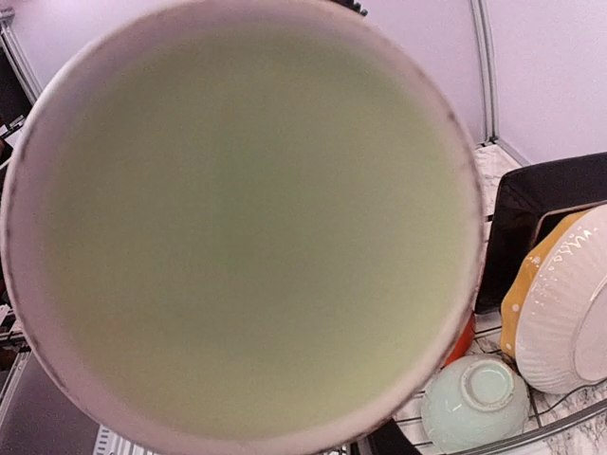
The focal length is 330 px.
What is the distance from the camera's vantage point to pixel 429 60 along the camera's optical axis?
2.039ft

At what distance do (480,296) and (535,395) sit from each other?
0.453 ft

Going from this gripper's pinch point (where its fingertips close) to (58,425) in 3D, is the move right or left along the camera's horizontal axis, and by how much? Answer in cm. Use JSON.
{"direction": "left", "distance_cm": 44.2}

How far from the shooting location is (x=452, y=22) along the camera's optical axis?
566 mm

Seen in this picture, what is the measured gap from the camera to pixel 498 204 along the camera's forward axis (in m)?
0.24

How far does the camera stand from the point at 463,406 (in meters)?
0.23

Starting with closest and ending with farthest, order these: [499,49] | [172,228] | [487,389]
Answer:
1. [172,228]
2. [487,389]
3. [499,49]

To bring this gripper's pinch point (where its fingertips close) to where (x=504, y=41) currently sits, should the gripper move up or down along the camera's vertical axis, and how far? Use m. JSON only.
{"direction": "up", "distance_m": 0.431}

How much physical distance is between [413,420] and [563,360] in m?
0.17

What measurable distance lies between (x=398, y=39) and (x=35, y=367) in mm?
1114

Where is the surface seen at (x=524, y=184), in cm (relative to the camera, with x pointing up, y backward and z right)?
(3.4, -22.3, 18.8)

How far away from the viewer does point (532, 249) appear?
0.797 ft

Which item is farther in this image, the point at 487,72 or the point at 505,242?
the point at 487,72

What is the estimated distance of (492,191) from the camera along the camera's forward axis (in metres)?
0.53

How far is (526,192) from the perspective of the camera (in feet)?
0.73

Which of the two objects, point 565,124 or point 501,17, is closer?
point 565,124

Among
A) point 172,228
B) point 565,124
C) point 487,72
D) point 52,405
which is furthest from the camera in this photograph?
point 487,72

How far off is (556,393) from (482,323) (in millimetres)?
135

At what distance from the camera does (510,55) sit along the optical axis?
505mm

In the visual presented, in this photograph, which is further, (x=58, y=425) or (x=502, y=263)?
(x=58, y=425)

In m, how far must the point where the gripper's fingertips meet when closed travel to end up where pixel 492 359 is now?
0.25

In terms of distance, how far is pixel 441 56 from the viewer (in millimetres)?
614

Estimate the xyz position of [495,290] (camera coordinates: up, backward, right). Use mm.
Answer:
(-72, -310, 220)

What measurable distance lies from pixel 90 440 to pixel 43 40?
2.768ft

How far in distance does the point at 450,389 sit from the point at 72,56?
916mm

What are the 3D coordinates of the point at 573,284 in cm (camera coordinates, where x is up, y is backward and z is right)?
(-4.8, -19.2, 22.1)

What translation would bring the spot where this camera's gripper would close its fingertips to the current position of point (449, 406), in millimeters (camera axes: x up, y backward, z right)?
(-114, -151, 138)
